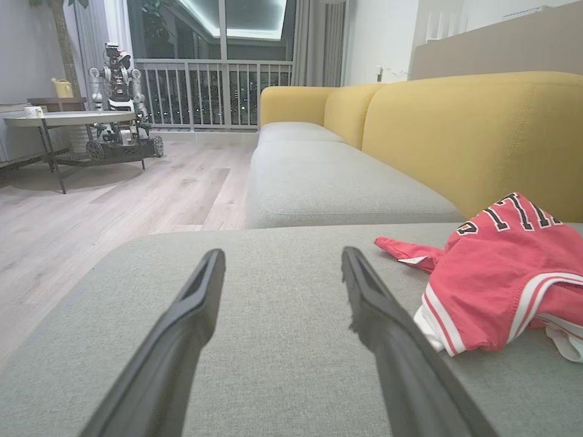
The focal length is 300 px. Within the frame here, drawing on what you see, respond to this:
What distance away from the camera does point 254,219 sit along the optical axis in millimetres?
788

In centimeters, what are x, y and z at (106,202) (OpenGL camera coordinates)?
(-112.4, 9.9, -175.9)

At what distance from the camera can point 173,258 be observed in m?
0.44

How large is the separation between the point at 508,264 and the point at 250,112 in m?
4.13

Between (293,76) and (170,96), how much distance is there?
1.66 meters

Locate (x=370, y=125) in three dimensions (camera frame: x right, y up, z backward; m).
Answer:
(0.434, 0.511, -1.673)

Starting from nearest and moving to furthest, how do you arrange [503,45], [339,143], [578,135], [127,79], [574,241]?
[574,241]
[578,135]
[503,45]
[339,143]
[127,79]

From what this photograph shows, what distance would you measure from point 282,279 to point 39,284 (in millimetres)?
1094

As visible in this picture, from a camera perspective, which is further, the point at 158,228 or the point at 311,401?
the point at 158,228

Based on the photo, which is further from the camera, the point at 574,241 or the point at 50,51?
the point at 50,51

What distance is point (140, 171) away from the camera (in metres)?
2.44

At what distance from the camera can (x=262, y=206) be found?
0.79 meters

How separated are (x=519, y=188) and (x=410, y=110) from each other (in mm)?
596

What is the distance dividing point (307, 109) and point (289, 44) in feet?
4.75

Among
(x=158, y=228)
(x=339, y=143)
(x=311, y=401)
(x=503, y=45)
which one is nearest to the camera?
(x=311, y=401)

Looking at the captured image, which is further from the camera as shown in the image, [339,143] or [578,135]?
[339,143]

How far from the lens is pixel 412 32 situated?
6.166ft

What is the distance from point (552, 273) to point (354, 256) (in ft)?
1.02

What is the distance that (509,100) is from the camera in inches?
29.03

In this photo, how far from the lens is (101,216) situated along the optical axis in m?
1.56

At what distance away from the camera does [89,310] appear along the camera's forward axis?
13.19 inches

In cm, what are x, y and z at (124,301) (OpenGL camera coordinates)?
(-20.2, -10.1, -34.5)

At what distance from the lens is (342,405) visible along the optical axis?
0.23 m
